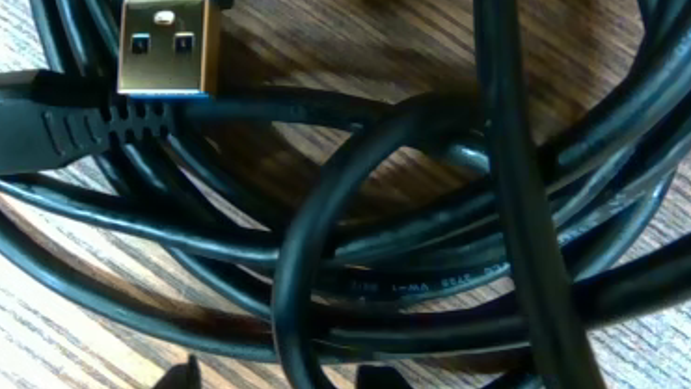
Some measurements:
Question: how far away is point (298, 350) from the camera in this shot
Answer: 0.099 meters

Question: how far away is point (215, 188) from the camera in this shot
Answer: 0.107 meters

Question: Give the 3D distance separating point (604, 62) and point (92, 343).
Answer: 0.112 meters

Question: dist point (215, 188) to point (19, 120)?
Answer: 0.035 meters

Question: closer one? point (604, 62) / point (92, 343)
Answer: point (604, 62)

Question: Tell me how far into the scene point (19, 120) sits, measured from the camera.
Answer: 0.093 meters

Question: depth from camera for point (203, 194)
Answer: 0.110 meters

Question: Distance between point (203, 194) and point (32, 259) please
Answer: 0.040 meters

